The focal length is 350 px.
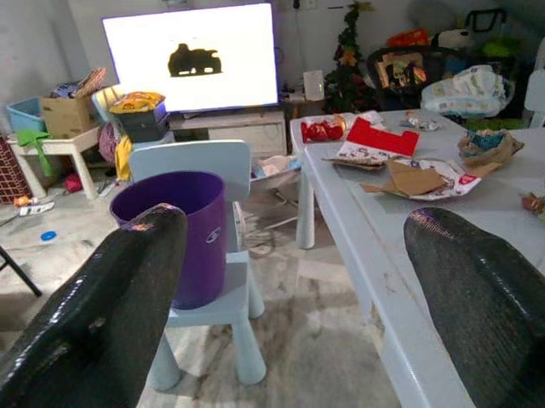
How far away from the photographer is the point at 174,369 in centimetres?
103.1

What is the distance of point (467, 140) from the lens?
1.739ft

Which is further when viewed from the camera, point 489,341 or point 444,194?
point 444,194

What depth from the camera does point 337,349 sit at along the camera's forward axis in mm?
1102

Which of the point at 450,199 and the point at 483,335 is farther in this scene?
the point at 450,199

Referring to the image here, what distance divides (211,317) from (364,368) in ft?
1.633

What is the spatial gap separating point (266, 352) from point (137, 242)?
1.158 meters

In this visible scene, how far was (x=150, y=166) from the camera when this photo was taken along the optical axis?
3.456ft

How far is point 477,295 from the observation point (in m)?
0.070

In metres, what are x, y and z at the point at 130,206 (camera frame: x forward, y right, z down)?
(0.899, -0.369, 0.024)

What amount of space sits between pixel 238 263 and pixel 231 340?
30.4 centimetres

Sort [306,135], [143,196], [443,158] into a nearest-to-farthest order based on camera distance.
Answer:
[443,158], [143,196], [306,135]

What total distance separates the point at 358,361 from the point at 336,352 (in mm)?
70

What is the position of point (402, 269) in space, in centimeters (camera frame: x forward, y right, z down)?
(31.6, 11.9, 6.7)

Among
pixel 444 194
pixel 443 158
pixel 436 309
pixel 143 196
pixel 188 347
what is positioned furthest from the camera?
pixel 188 347

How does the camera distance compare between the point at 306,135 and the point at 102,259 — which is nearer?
the point at 102,259

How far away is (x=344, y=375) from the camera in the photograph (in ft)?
3.362

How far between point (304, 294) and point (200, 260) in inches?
24.23

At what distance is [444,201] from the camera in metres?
0.438

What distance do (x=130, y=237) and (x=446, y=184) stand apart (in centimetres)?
44.9

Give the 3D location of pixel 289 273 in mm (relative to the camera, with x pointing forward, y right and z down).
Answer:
(1436, 69, 318)

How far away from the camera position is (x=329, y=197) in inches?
18.09

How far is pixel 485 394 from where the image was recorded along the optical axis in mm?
70
